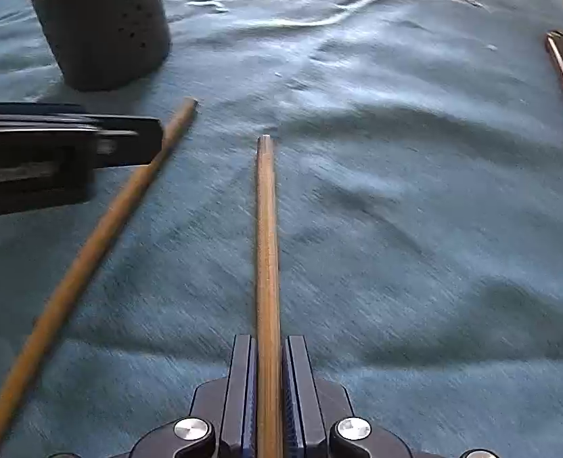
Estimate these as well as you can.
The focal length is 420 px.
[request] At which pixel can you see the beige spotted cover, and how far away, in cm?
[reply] beige spotted cover not found
